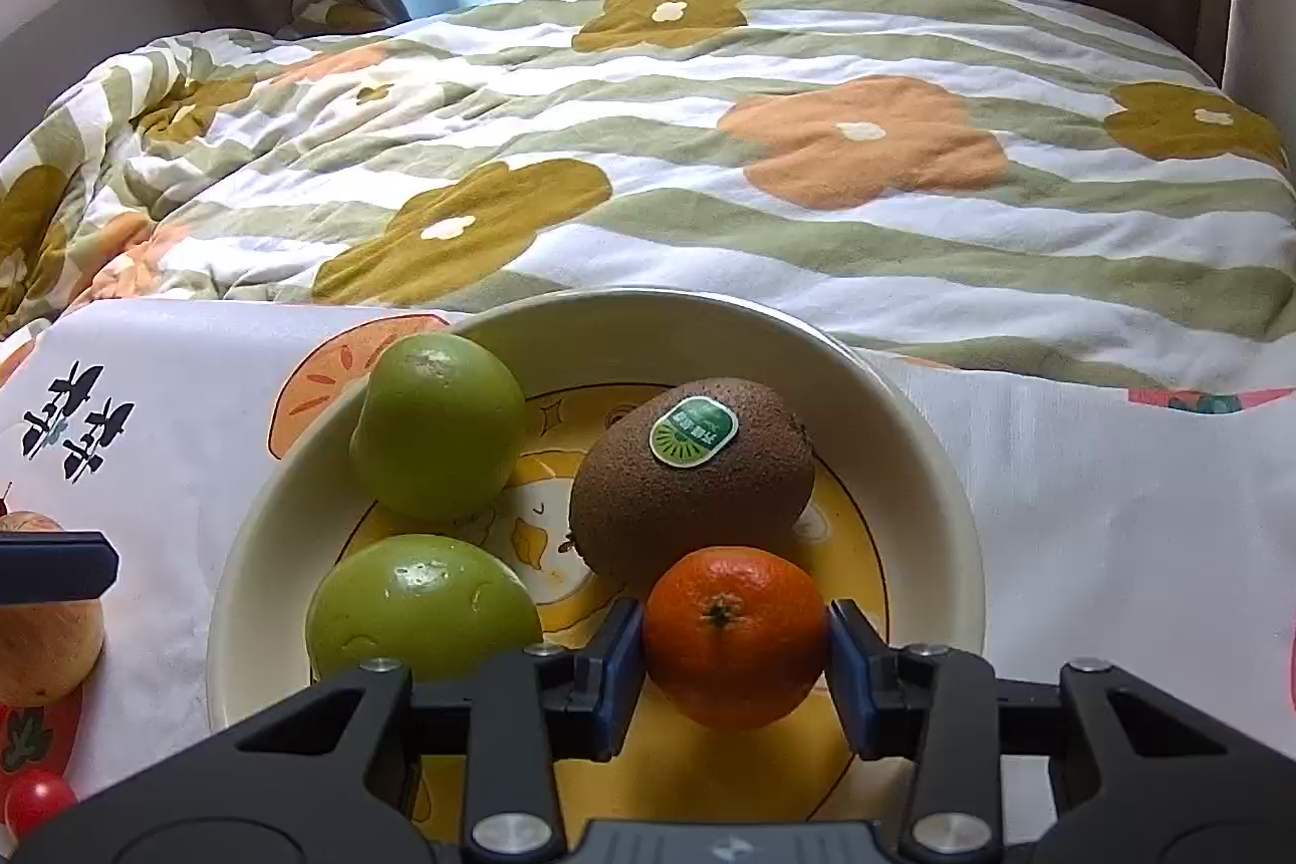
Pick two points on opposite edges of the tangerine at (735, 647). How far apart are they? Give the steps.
Actual span ~ 3.4 cm
Opposite edges: (735, 546), (735, 732)
Apparent span = 732 - 546 = 186 px
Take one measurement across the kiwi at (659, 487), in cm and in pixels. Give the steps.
Actual span ~ 6.3 cm
Opposite edges: (568, 515), (810, 443)
Apparent span = sqrt((810 - 568)**2 + (515 - 443)**2) = 252 px
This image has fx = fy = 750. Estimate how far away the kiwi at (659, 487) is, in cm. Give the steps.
Distance = focal length * actual span / apparent span = 750 * 6.3 / 252 = 18.8 cm
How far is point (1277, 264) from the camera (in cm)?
48.2
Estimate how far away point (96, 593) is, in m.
0.141
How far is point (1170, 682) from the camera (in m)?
0.165
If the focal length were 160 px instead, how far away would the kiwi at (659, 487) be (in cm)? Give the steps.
Distance = focal length * actual span / apparent span = 160 * 6.3 / 252 = 4.0 cm
